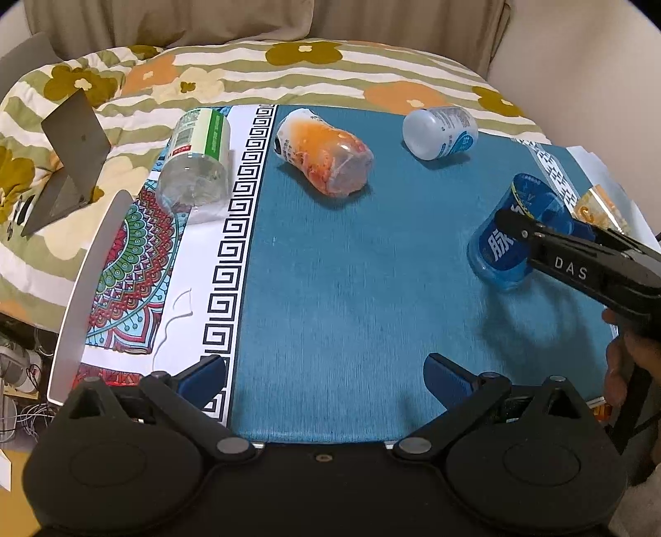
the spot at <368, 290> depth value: 24 cm
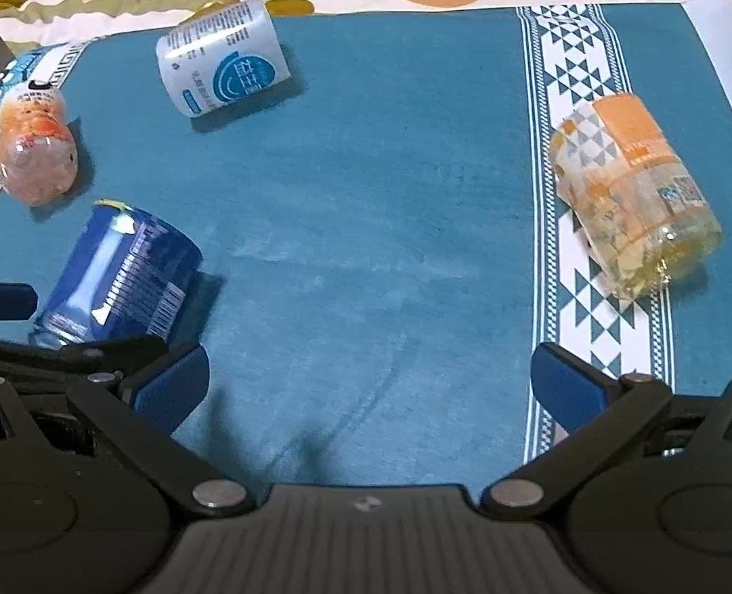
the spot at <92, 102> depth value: 34 cm
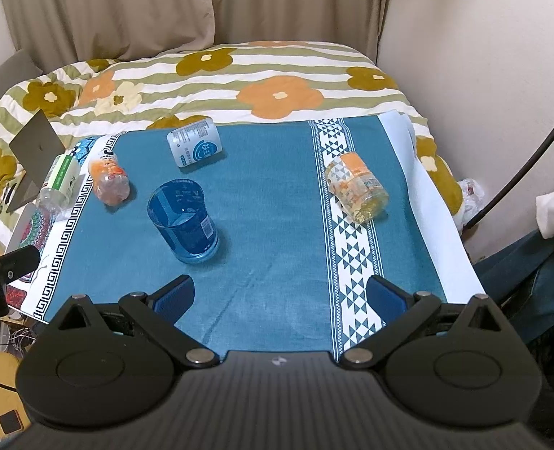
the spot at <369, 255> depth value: 32 cm
